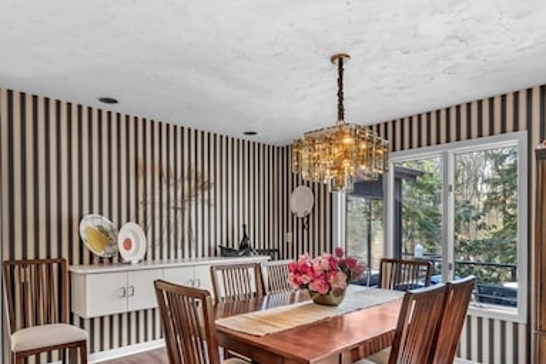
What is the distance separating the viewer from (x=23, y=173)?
332cm

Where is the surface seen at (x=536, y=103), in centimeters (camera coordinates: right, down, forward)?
(214, -61, 342)

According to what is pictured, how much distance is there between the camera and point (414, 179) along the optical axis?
427 centimetres

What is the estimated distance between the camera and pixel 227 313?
245 centimetres

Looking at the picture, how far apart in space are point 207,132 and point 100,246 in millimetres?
1858

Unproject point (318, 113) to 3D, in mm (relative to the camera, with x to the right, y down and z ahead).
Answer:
(445, -664, 4079)

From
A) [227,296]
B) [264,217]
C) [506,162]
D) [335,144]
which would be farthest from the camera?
[264,217]

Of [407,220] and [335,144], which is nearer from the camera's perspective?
[335,144]

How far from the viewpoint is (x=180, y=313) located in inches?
70.9

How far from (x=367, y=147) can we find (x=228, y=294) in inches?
61.9

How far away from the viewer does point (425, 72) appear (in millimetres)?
3067

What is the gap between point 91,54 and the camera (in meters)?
2.67

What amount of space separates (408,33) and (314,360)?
1.94m

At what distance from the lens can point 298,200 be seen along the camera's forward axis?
209 inches

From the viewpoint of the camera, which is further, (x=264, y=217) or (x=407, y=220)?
(x=264, y=217)

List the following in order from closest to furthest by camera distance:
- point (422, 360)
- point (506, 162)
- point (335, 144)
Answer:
point (422, 360) → point (335, 144) → point (506, 162)

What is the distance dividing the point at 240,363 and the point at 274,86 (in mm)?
2130

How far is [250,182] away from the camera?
17.2 feet

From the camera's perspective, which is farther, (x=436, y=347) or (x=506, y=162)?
(x=506, y=162)

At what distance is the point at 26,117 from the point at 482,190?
4.16m

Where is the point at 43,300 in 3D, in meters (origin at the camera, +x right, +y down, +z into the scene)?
(-1.98, 1.02, 3.18)

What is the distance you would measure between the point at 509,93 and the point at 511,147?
460 millimetres

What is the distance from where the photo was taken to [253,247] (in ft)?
16.9
